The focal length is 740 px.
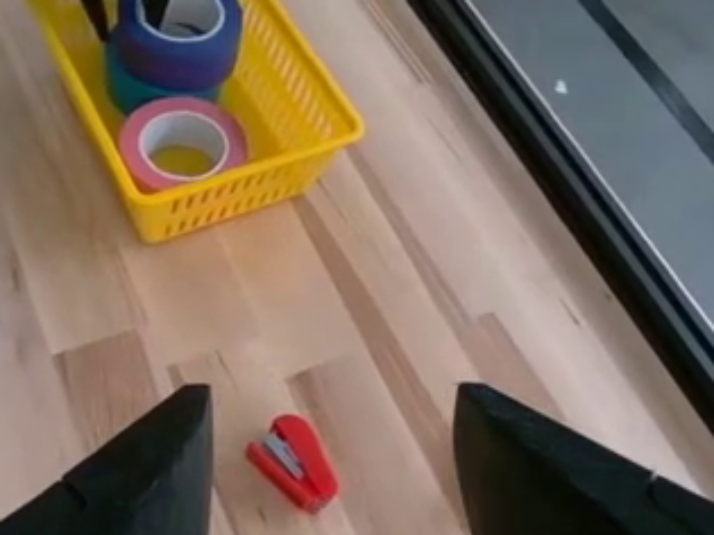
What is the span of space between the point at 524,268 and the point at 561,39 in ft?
5.68

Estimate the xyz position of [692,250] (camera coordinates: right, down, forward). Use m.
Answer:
(0.717, -0.035, 1.680)

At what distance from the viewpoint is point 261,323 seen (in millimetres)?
334

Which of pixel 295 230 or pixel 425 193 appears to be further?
pixel 425 193

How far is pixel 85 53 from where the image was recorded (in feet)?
1.23

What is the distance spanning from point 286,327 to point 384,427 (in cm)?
6.2

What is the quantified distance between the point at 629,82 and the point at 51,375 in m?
1.90

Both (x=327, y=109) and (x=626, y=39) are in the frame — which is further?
(x=626, y=39)

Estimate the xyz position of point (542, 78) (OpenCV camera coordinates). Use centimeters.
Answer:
(44.3, -45.7, 185.8)

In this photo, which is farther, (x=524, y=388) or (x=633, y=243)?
(x=633, y=243)

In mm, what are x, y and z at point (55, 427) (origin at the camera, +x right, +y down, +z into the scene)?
(-122, 65, 283)

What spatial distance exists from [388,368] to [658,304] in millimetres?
143

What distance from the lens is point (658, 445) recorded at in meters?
0.36

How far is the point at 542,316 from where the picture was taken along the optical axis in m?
0.38

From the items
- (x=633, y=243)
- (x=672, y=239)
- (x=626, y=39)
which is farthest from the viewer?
(x=626, y=39)

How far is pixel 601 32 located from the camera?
79.67 inches

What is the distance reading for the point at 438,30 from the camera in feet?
1.52

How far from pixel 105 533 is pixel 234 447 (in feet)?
0.81

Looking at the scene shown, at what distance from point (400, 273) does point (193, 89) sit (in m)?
0.14

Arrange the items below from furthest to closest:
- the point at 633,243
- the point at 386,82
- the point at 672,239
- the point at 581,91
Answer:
the point at 581,91 → the point at 672,239 → the point at 386,82 → the point at 633,243

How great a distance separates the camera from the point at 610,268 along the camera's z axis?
39.8 centimetres

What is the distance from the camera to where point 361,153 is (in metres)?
0.40

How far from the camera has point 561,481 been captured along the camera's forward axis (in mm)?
78
